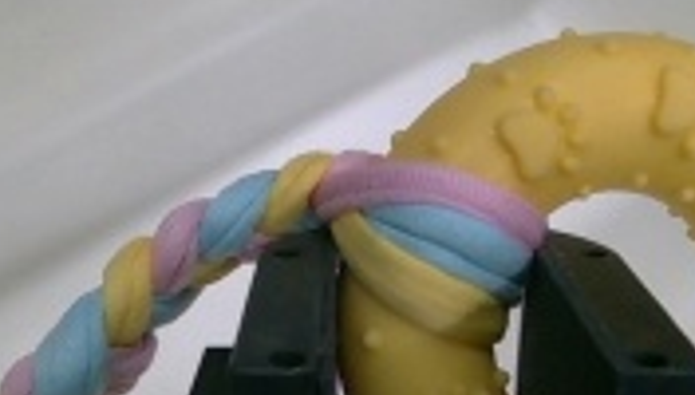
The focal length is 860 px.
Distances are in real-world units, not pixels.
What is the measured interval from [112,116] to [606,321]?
19.2 centimetres

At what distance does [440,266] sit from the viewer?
95 mm

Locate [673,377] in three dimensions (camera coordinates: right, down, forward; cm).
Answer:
(2.8, 1.5, 7.2)

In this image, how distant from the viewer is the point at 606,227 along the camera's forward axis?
0.868 feet

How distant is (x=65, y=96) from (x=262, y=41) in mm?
61

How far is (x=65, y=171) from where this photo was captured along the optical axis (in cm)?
24.0

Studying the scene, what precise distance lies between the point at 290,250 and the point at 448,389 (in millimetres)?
23

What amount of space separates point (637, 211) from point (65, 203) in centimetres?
17.2

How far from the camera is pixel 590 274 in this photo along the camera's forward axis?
0.090 m

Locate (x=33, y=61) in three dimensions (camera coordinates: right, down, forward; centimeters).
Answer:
(-8.0, -3.5, 22.2)

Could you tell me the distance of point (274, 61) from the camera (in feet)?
0.862

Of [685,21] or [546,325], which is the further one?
[685,21]

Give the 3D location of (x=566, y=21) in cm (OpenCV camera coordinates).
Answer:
(7.1, -5.7, 28.2)

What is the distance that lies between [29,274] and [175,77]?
0.070 m

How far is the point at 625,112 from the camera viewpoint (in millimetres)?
97

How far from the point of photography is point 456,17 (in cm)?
27.9

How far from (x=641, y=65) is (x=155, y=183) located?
17.1 centimetres

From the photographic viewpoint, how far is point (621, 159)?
99mm

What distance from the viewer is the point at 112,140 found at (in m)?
0.245
